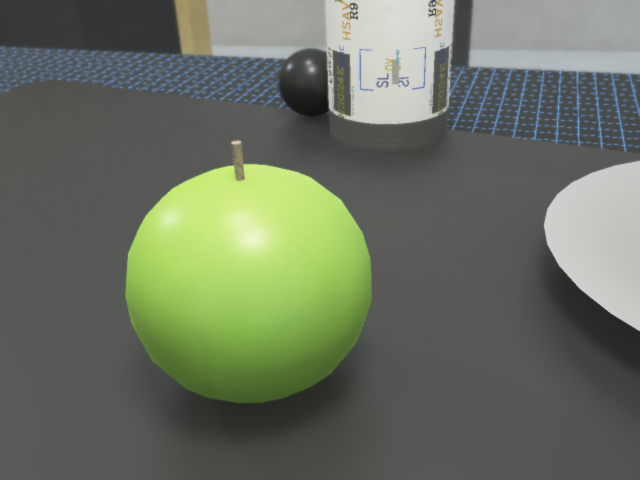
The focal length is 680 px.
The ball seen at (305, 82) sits 386 millimeters from the camera.
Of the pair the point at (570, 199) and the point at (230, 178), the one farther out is the point at (570, 199).
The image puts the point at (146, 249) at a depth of 170 millimeters.
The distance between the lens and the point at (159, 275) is 164 millimeters.
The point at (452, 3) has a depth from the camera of 341 millimeters.
